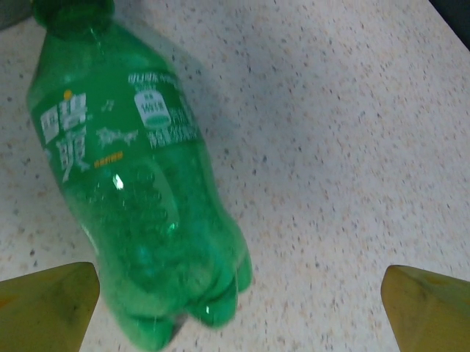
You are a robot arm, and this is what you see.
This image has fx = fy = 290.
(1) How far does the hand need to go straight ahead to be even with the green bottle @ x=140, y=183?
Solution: Roughly 17 mm ahead of the tips.
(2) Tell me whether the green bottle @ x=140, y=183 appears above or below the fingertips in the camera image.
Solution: The green bottle @ x=140, y=183 appears above the fingertips in the camera image.
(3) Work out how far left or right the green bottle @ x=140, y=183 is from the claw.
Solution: 34 mm to the left, roughly.
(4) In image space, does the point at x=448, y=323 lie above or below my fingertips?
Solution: The point at x=448, y=323 appears below the fingertips in the photo.
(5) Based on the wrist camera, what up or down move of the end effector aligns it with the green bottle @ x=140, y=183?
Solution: The green bottle @ x=140, y=183 is 26 mm up.
